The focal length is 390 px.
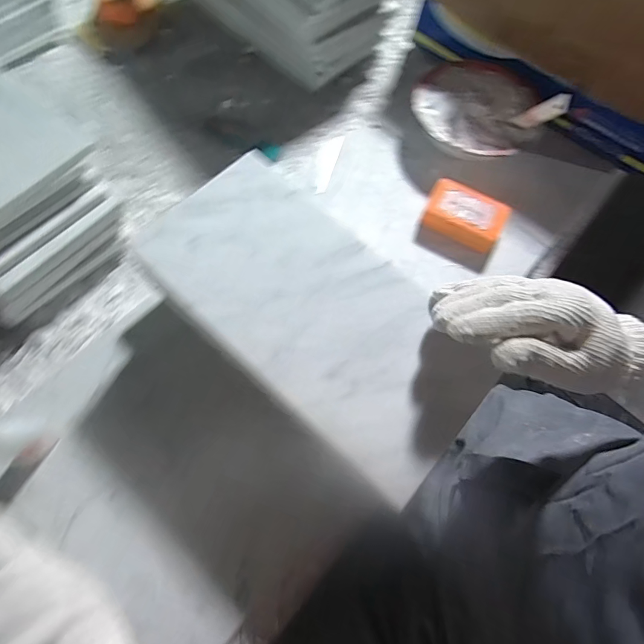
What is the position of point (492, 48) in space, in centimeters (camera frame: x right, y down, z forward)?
(23.4, -37.6, 53.9)

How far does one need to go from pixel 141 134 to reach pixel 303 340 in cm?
43.9

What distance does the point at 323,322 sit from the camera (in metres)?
0.32

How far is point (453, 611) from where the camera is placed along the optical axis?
14.81 inches

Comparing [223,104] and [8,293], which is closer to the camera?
[8,293]

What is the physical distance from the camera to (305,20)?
0.50m

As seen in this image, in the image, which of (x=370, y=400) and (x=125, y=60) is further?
(x=125, y=60)

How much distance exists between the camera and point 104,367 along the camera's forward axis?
1.372 feet

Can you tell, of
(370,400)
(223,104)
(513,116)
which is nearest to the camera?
(370,400)

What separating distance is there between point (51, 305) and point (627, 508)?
0.54 m

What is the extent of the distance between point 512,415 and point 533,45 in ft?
1.54

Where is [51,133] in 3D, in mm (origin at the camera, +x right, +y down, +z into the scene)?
(-271, -189, 394)

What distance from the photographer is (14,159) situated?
1.227 ft

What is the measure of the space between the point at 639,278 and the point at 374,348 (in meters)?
1.58

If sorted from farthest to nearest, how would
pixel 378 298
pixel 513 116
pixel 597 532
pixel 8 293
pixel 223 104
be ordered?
pixel 223 104, pixel 513 116, pixel 8 293, pixel 378 298, pixel 597 532

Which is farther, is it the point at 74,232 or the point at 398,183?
the point at 398,183

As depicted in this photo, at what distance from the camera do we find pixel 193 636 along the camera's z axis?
33.5cm

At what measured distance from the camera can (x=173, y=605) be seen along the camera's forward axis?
1.120ft

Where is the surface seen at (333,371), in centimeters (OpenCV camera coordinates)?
(0.9, 3.9, 30.8)

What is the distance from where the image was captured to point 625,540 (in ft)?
0.67

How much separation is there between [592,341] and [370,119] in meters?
0.45

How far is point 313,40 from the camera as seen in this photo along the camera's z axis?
0.52 m

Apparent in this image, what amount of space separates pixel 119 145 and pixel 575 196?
64.2 cm
